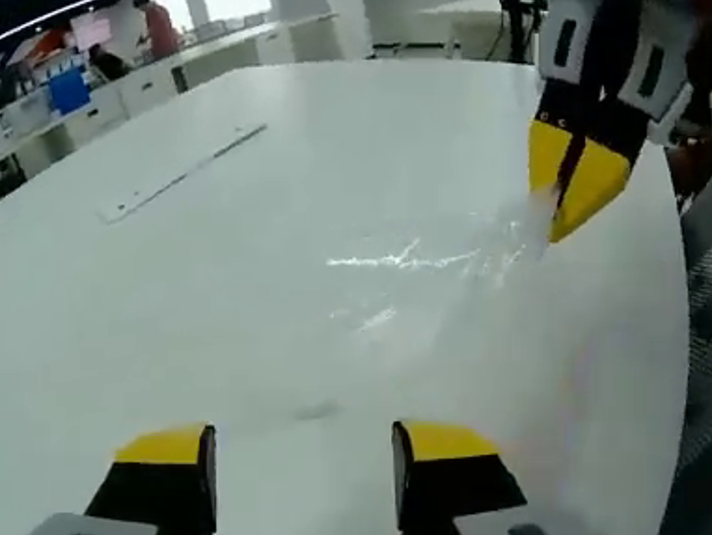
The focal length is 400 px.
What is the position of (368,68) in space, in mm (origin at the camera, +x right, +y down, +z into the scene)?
(39, -455, 829)

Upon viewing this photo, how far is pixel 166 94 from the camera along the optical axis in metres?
2.166

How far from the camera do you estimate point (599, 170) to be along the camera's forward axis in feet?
0.456

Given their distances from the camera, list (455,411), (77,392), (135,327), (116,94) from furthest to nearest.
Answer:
(116,94), (135,327), (77,392), (455,411)

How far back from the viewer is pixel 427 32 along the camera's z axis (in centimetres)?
394.8

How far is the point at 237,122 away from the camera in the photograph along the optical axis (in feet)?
2.151

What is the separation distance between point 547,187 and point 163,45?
4203 millimetres

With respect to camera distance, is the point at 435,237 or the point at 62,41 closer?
the point at 435,237

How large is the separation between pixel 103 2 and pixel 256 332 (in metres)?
7.140

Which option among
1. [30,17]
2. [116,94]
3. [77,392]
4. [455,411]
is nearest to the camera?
[455,411]

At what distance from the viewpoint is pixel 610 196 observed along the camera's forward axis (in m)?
0.138

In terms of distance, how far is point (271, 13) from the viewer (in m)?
3.859

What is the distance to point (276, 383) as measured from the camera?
0.737 feet

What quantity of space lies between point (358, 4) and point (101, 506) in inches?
171.79

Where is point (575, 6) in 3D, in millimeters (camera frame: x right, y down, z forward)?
(110, -119, 136)

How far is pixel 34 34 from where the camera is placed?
3.850 metres

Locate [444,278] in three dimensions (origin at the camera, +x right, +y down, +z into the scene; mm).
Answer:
(62, 8, 273)

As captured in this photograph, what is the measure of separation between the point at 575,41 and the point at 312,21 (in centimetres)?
362.8

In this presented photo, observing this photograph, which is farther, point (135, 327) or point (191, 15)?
point (191, 15)

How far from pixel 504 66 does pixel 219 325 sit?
29.91 inches

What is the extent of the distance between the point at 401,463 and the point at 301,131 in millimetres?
529

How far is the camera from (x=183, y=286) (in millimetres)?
310

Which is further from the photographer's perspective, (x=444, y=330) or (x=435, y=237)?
(x=435, y=237)
